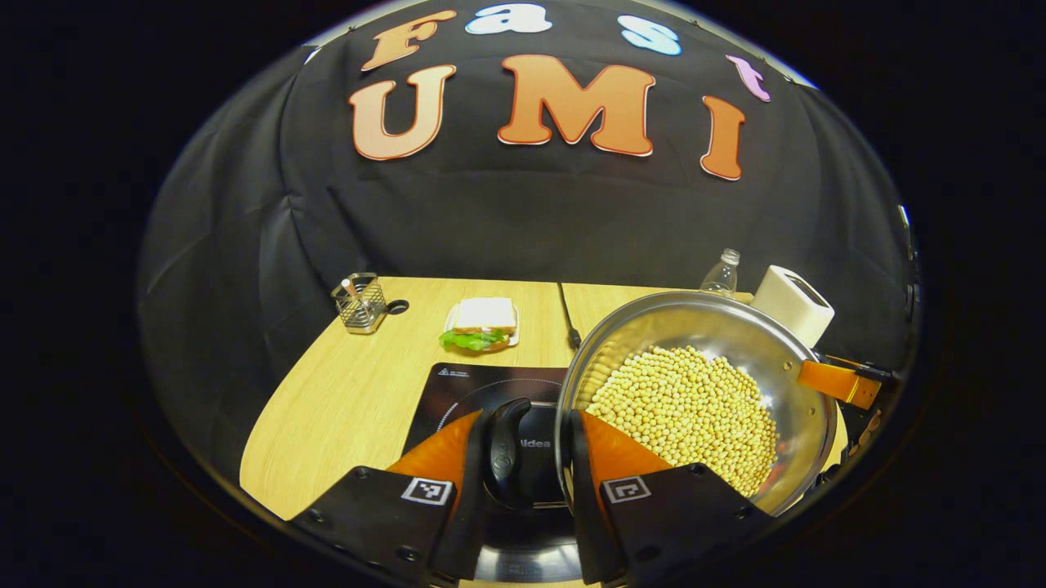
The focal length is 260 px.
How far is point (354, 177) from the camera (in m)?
0.572
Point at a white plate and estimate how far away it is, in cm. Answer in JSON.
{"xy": [513, 337], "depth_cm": 47.0}
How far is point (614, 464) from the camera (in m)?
0.078
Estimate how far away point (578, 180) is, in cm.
59.6
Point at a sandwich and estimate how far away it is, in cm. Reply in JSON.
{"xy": [485, 321], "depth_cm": 46.0}
